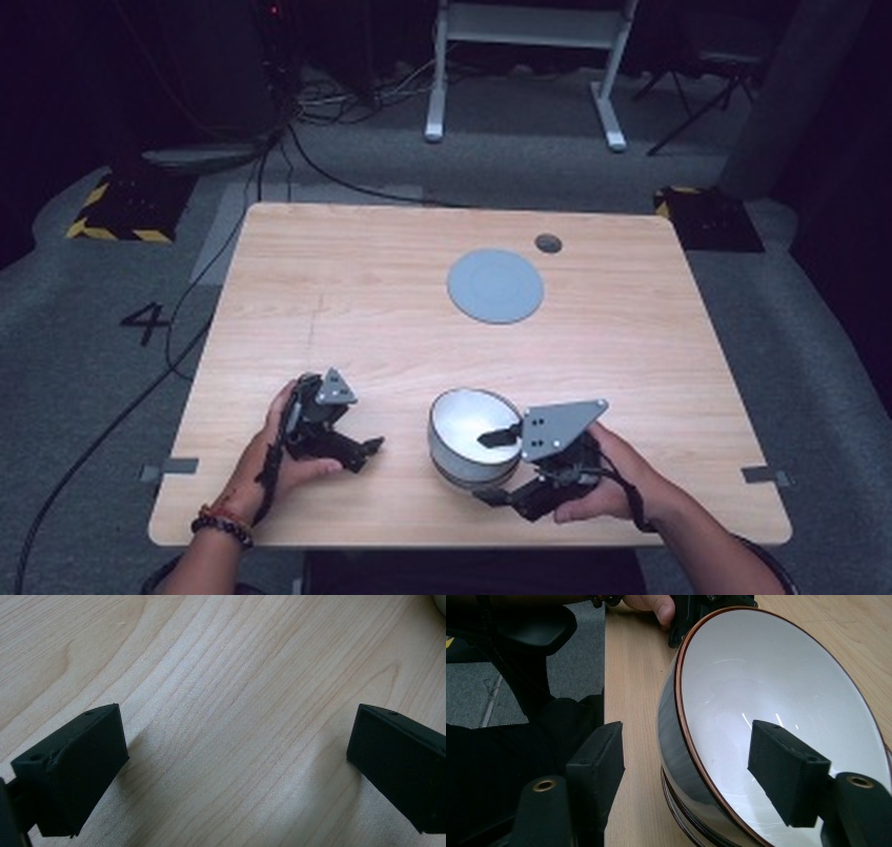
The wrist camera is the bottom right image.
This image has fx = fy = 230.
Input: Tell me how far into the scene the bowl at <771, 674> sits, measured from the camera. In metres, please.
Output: 0.142 m
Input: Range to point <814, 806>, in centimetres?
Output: 6.8 cm
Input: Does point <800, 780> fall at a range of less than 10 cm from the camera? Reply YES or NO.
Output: YES
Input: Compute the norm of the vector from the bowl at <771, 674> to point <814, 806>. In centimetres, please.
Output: 9.4 cm
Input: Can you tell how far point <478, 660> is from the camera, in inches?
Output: 41.7 in
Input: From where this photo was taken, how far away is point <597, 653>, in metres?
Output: 1.175 m
